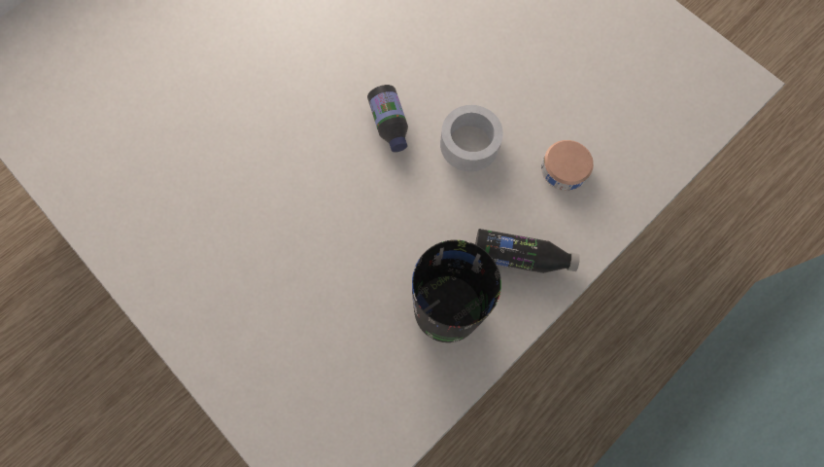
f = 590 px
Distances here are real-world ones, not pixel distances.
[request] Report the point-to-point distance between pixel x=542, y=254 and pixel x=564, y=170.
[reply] around 16.4 cm
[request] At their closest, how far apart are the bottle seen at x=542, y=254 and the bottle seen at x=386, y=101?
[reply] around 19.5 cm
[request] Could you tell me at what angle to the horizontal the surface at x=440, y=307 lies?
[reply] around 0°
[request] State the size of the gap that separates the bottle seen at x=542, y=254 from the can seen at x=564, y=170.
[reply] around 10.8 cm
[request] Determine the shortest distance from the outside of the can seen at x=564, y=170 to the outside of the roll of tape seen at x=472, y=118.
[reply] around 7.9 cm
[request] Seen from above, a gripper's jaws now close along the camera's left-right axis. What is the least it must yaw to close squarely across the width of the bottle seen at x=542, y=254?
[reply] around 81°
